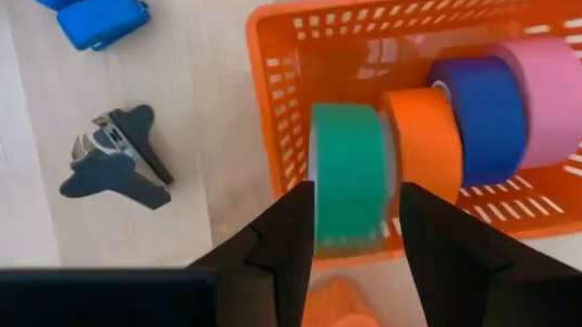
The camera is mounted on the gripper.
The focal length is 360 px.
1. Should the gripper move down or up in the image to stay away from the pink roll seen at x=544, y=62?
Down
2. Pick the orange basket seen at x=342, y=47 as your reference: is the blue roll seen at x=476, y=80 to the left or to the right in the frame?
Right
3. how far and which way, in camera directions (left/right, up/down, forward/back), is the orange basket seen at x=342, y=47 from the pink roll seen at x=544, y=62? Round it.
0.08 m to the left; 0.02 m up; 0.05 m forward
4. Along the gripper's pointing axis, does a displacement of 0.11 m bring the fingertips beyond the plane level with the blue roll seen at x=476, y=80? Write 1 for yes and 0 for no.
1
